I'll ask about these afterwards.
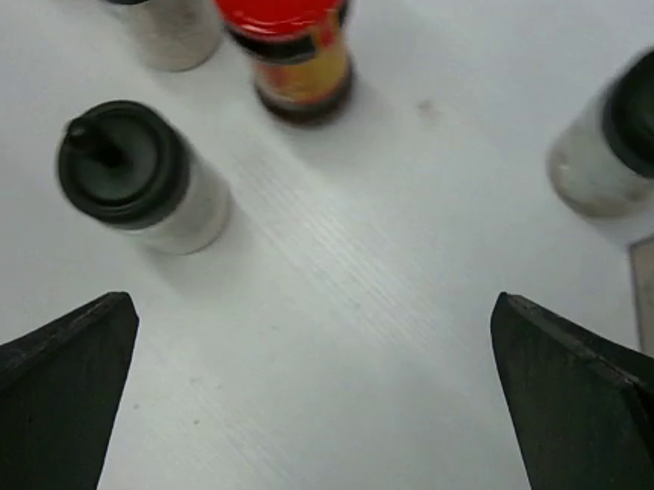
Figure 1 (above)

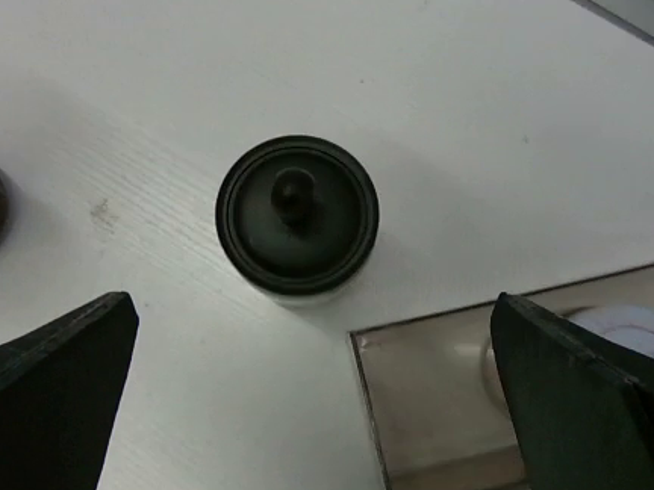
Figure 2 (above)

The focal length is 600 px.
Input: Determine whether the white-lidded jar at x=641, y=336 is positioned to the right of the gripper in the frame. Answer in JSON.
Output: {"result": true}
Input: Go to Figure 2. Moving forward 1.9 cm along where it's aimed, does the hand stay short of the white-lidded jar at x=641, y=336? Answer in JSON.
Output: {"result": true}
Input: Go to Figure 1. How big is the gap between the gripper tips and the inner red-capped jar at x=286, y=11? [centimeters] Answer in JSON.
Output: {"result_cm": 16.3}
